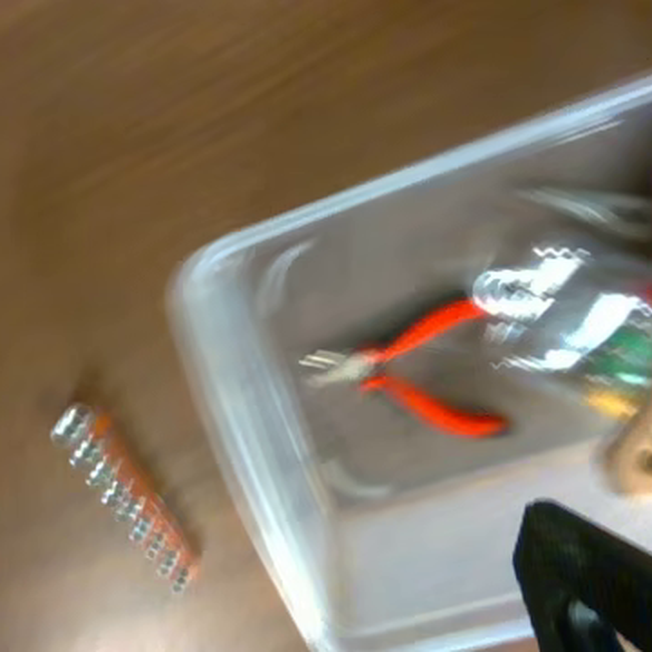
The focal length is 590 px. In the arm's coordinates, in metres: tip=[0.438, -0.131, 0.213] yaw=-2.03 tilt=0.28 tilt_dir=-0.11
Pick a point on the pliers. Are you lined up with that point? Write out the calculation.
Pliers: at (343, 368)
Where the gripper would land: (281, 312)
Offset right in the image ~ 0.033 m
Offset up in the image ~ -0.028 m
Image right, in the arm's axes = (cos(yaw), sin(yaw)) = (cos(-2.03), sin(-2.03)) = (-0.443, -0.896)
Image up, in the arm's axes = (-sin(yaw), cos(yaw)) = (0.896, -0.443)
Move = offset right * image right + offset up * image up = 0.033 * (-0.443, -0.896) + (-0.028) * (0.896, -0.443) = (-0.040, -0.017) m
Goal = tip + move = (0.438, -0.131) + (-0.040, -0.017) = (0.398, -0.148) m
Length of the move = sqrt((-0.040)**2 + (-0.017)**2) = 0.043 m
Lined up (within 0.02 m)? 0.043 >= 0.02, so no
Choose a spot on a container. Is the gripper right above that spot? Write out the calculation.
Container: at (379, 500)
Where the gripper would land: (281, 312)
Offset right in the image ~ 0.057 m
Offset up in the image ~ -0.106 m
Image right, in the arm's axes = (cos(yaw), sin(yaw)) = (cos(-2.03), sin(-2.03)) = (-0.443, -0.896)
Image up, in the arm's axes = (-sin(yaw), cos(yaw)) = (0.896, -0.443)
Move = offset right * image right + offset up * image up = 0.057 * (-0.443, -0.896) + (-0.106) * (0.896, -0.443) = (-0.120, -0.004) m
Goal = tip + move = (0.438, -0.131) + (-0.120, -0.004) = (0.318, -0.135) m
Length of the move = sqrt((-0.120)**2 + (-0.004)**2) = 0.120 m
Lined up (within 0.02 m)? 0.120 >= 0.02, so no
